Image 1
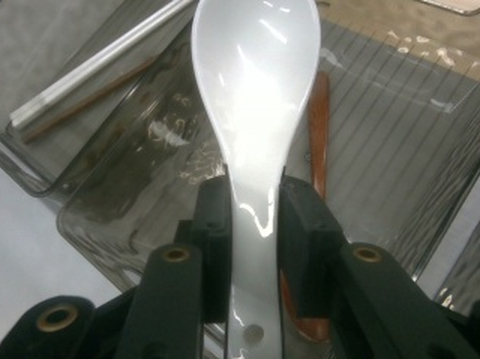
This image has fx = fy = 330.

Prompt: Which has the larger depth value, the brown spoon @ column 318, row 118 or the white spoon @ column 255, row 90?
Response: The brown spoon.

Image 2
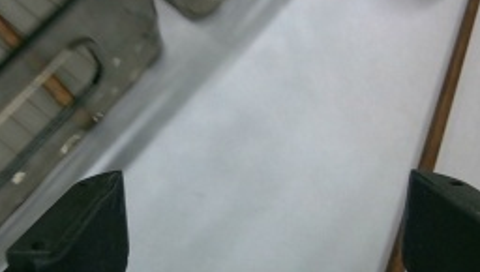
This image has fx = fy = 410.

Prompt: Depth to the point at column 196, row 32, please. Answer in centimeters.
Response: 19.5 cm.

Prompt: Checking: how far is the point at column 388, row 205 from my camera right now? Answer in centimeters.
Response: 18.1 cm.

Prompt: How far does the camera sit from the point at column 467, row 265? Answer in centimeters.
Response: 7.6 cm.

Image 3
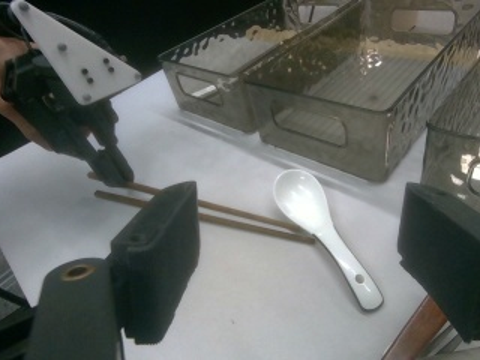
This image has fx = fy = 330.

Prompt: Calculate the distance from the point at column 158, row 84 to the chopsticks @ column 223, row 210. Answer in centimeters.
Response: 33.8 cm.

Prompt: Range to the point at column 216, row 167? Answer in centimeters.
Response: 36.2 cm.

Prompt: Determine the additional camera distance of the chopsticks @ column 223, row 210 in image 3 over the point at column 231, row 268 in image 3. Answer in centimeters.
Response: 4.7 cm.

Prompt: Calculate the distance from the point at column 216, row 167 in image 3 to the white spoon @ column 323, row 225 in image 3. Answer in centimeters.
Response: 15.0 cm.

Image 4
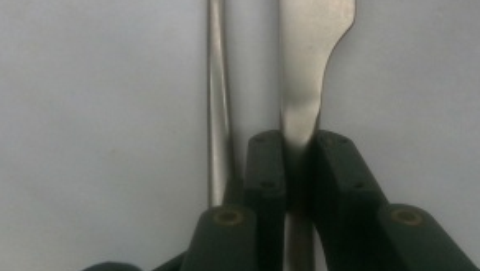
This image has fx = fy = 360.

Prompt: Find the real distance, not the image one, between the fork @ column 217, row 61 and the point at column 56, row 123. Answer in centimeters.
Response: 5.5 cm.

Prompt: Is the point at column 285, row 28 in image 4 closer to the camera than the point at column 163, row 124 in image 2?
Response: Yes.

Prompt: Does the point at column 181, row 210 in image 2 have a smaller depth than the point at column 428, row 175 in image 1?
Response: Yes.

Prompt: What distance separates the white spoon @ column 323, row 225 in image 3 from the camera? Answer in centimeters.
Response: 25.3 cm.

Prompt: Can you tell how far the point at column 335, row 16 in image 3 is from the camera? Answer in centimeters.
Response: 40.9 cm.

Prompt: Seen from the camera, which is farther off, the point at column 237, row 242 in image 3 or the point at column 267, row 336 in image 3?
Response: The point at column 237, row 242 in image 3.

